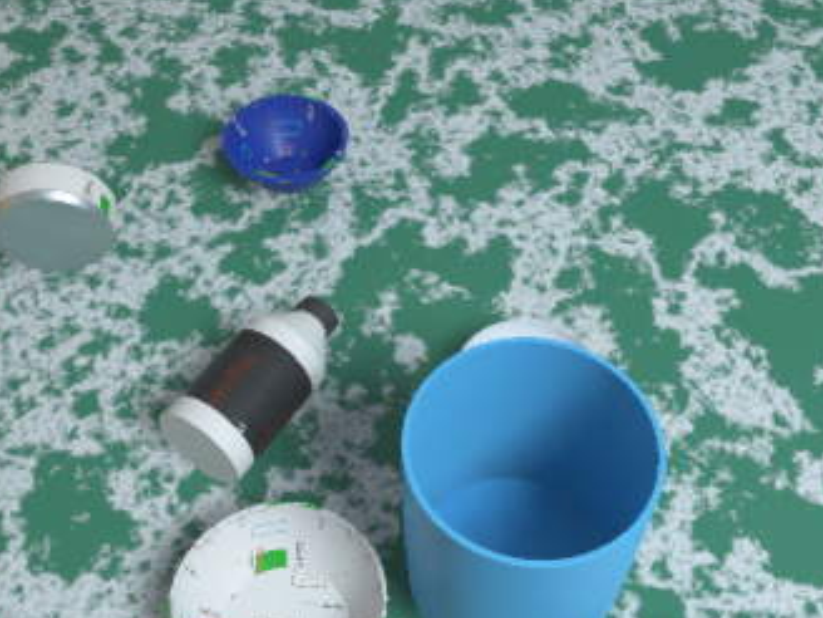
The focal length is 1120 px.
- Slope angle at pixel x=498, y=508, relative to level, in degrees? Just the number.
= 0
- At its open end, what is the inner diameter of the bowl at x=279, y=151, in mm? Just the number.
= 86
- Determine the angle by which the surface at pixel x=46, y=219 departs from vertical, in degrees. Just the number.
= 0
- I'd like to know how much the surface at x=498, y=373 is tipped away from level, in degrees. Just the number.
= 90
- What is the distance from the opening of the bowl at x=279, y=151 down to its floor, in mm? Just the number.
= 38
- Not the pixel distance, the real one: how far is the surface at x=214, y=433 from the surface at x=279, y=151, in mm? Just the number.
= 294
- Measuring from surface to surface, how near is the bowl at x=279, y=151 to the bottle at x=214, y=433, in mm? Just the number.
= 104
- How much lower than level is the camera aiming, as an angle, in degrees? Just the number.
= 53
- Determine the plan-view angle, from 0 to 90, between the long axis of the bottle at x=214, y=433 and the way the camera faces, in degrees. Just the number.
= 33
